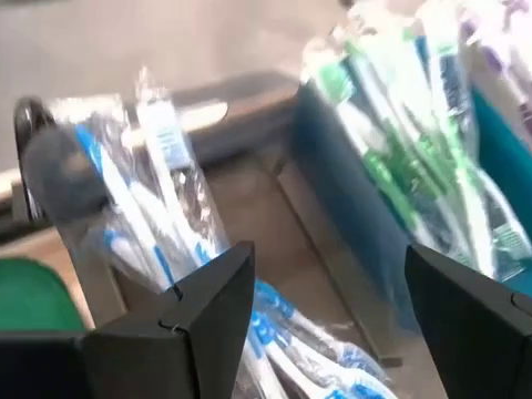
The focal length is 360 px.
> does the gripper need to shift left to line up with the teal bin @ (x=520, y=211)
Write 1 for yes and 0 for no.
0
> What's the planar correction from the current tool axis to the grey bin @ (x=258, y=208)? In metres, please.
0.040 metres left / 0.034 metres down.
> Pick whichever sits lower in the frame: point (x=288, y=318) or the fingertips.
Point (x=288, y=318).
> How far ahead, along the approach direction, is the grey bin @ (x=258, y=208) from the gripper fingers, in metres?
0.137 metres.
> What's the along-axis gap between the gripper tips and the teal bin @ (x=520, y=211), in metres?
0.138 metres.
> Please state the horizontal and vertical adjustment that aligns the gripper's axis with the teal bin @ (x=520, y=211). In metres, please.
0.144 metres right / 0.036 metres down.
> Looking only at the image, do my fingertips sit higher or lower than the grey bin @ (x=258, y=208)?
Lower.
